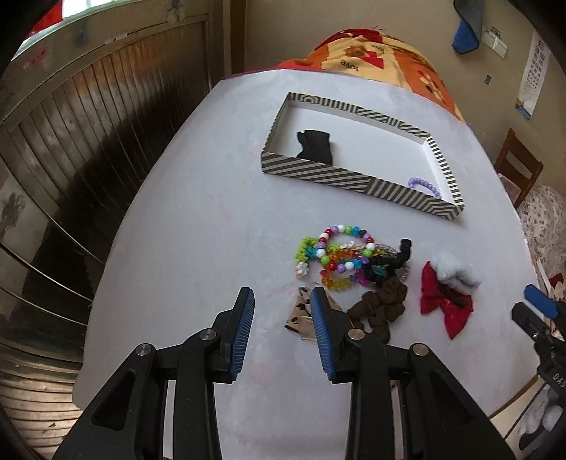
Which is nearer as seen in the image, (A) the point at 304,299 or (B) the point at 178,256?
(A) the point at 304,299

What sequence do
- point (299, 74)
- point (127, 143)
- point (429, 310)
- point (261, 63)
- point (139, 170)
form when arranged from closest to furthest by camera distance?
1. point (429, 310)
2. point (127, 143)
3. point (139, 170)
4. point (299, 74)
5. point (261, 63)

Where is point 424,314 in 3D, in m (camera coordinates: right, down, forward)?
(0.170, 0.092, 0.209)

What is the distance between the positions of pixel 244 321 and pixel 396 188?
26.3cm

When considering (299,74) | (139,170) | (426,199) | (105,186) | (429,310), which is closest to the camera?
(429,310)

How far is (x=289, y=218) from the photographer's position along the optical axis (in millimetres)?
259

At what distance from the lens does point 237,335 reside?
0.261 feet

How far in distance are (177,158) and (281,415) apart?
0.365 m

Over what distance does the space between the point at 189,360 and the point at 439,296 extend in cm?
26.6

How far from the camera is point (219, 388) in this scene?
161 mm

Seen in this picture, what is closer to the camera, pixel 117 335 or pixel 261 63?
pixel 117 335

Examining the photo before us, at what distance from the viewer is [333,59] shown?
0.422 meters

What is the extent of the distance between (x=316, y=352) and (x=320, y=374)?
0.023 m

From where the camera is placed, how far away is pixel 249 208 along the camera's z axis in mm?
261

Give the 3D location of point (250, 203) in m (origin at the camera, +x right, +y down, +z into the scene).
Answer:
(-0.040, -0.042, 0.265)

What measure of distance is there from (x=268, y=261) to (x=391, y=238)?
16.0 centimetres

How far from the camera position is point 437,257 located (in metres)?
0.218

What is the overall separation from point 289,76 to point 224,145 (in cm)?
27.5

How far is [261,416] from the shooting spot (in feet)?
0.493

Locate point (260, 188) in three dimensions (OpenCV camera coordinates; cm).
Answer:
(-2.9, -6.4, 27.9)

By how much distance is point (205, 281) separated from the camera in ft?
0.696

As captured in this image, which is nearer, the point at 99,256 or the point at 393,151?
the point at 99,256

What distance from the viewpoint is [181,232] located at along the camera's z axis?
0.778 feet
